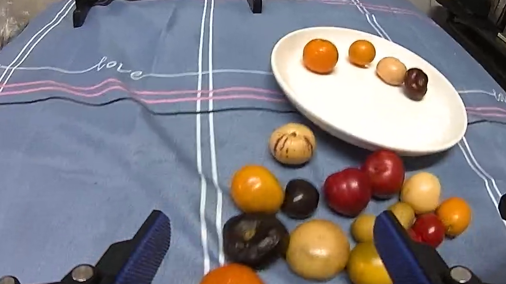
If the photo were rotated a quarter turn counterclockwise, would the white plate at (x=366, y=112) end up nearer the bottom or top? -> top
Moving the white plate at (x=366, y=112) away from the photo's centre by pulling: which side is the puller on, left or right? -> right
